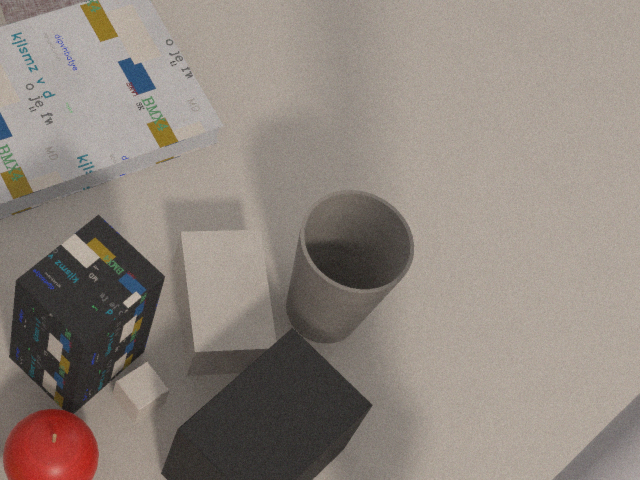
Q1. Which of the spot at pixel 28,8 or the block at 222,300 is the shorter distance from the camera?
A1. the block at 222,300

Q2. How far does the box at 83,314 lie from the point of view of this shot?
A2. 95.8 cm

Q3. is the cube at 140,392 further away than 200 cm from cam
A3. no

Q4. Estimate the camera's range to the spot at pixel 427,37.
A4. 130.0 cm

